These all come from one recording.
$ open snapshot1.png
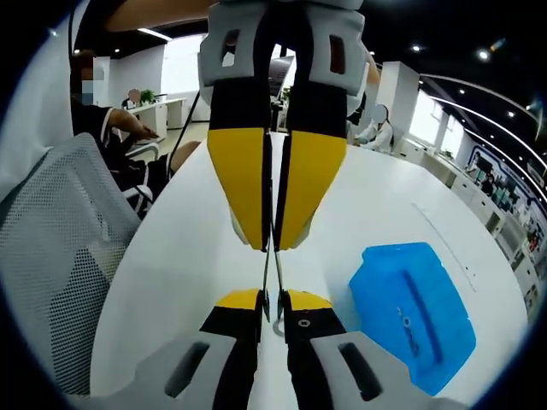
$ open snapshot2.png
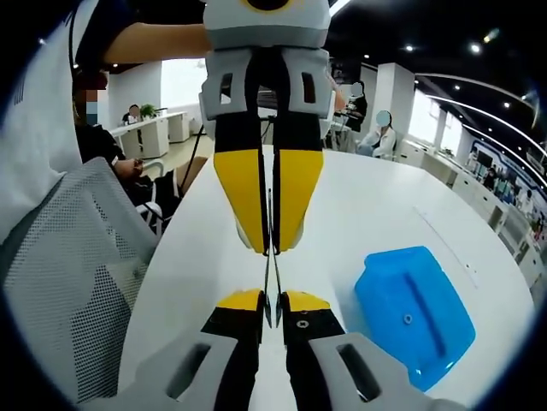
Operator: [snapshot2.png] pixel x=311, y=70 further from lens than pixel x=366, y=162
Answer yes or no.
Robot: no
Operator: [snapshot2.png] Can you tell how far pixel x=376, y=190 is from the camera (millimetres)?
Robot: I'd estimate 445 millimeters.
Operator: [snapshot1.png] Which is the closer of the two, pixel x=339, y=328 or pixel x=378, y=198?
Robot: It looks like pixel x=339, y=328 is nearer.
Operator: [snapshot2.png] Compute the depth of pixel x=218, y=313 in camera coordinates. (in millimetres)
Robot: 72 millimeters from the camera.
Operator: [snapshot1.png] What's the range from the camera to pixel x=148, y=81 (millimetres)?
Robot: Estimated at 2877 millimeters.
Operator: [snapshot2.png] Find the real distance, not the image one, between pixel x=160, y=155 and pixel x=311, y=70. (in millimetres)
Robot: Best guess: 3578 millimeters.
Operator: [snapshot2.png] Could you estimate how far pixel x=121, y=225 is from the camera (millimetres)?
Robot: Around 181 millimeters.
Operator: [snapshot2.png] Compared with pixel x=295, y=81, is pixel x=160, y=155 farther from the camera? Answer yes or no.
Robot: yes
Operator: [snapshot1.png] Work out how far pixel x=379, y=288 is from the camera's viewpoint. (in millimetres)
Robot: Depth: 125 millimeters.
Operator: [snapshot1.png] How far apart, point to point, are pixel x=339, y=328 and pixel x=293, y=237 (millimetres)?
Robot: Around 45 millimeters, point to point.
